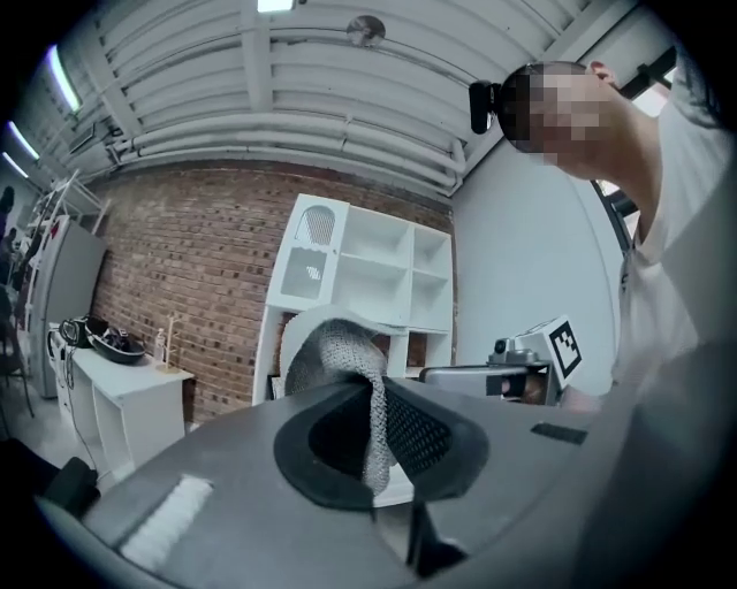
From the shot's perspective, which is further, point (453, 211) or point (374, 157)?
point (453, 211)

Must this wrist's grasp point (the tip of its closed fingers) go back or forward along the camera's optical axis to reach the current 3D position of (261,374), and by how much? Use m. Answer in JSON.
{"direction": "forward", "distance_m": 0.623}

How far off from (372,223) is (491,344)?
1096 mm

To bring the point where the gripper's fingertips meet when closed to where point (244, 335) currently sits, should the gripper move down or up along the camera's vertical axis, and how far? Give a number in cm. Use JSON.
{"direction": "down", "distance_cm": 21.4}

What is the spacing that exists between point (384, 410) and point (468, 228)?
1636mm

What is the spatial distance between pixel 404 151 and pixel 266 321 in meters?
1.546

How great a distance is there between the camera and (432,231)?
108.4 cm

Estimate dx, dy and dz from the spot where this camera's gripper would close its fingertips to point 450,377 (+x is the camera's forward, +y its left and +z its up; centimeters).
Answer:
(4.8, -7.4, -3.3)

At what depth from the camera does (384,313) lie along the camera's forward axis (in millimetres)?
1135

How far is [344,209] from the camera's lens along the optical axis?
3.067 feet

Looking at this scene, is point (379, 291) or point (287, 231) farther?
point (379, 291)

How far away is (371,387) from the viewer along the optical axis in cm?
9.5

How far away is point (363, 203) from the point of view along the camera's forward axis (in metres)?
1.362

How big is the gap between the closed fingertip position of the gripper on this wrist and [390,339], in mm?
999

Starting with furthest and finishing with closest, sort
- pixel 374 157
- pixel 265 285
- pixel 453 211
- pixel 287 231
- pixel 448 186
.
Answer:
pixel 453 211 → pixel 448 186 → pixel 374 157 → pixel 265 285 → pixel 287 231

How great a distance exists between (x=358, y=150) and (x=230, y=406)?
2.045 meters

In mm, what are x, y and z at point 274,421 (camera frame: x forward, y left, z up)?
(55, 38, -51)

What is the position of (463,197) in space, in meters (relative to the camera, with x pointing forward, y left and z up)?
(1.432, -0.896, 0.929)

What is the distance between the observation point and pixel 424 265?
1.264 m

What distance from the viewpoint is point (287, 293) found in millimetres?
783

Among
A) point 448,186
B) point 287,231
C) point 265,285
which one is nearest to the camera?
point 287,231

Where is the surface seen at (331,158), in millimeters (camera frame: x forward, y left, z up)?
(1219, 326, 1134)

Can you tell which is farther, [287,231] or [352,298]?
[352,298]

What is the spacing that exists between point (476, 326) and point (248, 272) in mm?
1630

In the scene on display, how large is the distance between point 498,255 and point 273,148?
196.0 cm

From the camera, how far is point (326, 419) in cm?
6.6

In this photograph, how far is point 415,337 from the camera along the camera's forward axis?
1227mm
